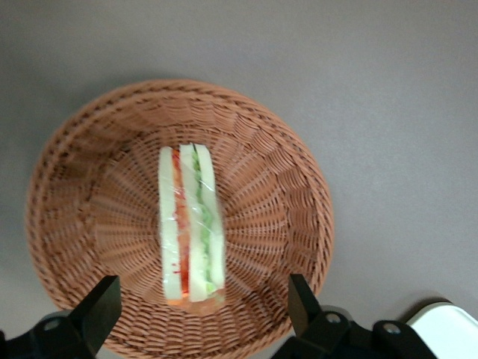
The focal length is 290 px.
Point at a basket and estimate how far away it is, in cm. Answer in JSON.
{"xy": [287, 202], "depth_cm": 30.8}
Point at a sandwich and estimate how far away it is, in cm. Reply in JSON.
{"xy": [190, 232], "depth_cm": 22.5}
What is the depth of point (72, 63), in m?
0.288
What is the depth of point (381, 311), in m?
0.356
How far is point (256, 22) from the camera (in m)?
0.278
